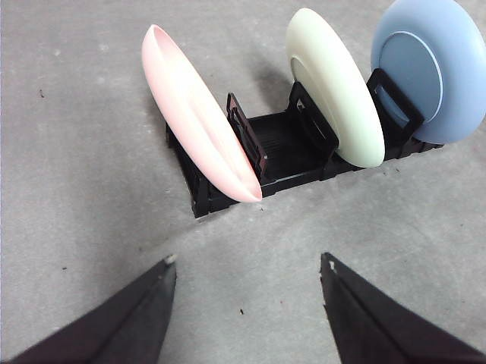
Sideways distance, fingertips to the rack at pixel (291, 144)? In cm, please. For the rack: 5.7 centimetres right.
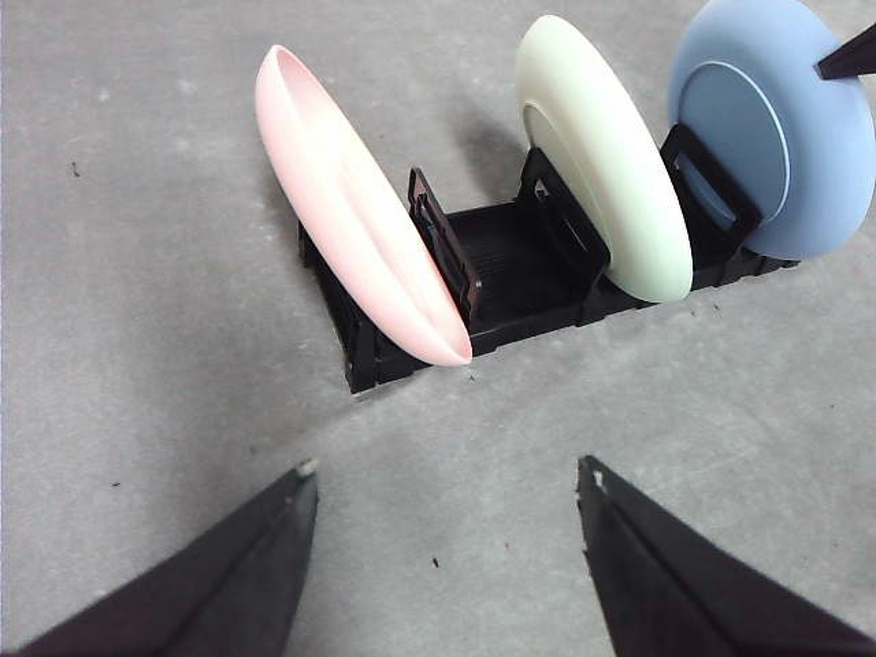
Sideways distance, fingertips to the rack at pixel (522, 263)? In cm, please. For the rack: 5.5 centimetres right.
